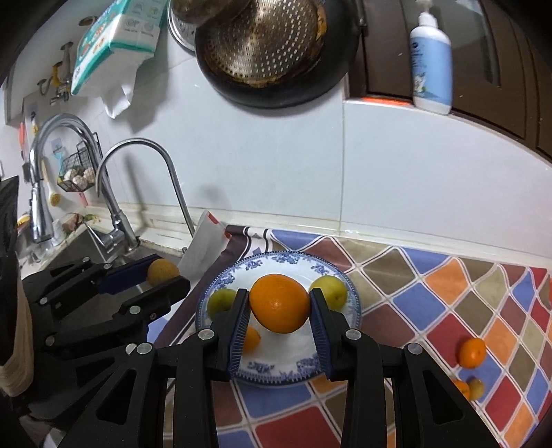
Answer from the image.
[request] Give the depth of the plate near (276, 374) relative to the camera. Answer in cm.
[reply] approx. 19.5 cm
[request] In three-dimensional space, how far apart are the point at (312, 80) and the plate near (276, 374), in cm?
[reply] approx. 33.6 cm
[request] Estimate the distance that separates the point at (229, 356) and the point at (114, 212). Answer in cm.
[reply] approx. 51.2 cm
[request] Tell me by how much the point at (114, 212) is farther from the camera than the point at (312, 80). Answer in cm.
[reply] approx. 20.0 cm
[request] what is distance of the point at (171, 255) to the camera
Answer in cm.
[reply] approx. 42.5 cm
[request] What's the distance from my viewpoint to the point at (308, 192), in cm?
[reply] approx. 32.4 cm
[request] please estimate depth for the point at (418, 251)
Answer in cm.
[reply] approx. 28.2 cm
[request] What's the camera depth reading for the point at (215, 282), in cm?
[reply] approx. 31.4 cm
